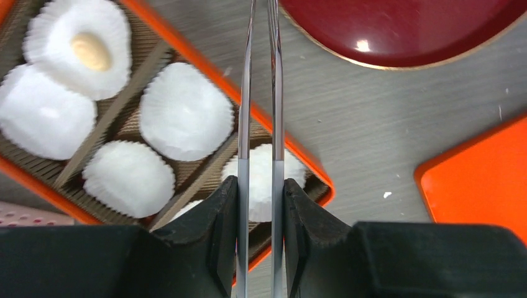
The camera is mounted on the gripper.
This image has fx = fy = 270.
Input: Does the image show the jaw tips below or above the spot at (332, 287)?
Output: Above.
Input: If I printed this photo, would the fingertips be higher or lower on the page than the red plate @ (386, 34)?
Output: Lower.
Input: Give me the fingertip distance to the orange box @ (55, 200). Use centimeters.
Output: 23.4
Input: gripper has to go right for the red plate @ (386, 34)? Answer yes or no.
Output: Yes.
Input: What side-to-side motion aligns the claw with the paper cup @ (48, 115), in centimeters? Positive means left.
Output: 22.6
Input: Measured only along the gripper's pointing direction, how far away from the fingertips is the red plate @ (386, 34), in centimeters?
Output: 18.0
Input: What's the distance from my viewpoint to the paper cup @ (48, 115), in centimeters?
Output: 28.3
